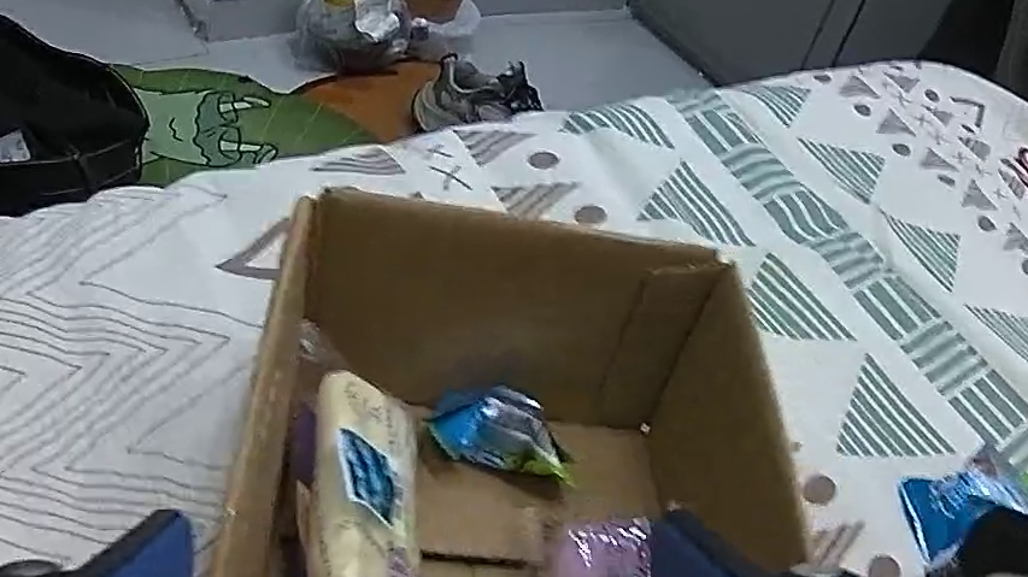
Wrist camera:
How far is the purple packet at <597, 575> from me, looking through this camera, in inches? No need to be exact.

11 inches

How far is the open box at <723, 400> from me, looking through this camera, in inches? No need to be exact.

12 inches

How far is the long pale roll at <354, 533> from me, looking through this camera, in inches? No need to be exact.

10 inches

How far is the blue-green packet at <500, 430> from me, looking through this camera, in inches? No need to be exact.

13 inches

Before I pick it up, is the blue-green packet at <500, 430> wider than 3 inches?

no

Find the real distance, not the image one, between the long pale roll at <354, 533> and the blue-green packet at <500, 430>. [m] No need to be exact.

0.08 meters

